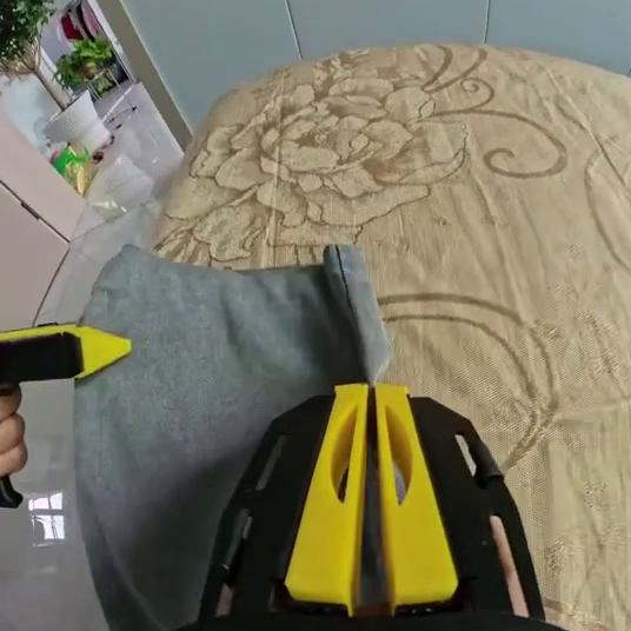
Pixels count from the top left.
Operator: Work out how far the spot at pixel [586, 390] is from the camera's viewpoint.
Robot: about 0.182m
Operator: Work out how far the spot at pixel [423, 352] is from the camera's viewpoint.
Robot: about 0.226m
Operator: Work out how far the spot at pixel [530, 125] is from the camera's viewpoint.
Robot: about 0.316m
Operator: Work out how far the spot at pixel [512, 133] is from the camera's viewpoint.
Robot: about 0.315m
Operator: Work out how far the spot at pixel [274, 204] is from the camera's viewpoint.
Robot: about 0.326m
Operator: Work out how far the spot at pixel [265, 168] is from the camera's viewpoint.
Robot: about 0.355m
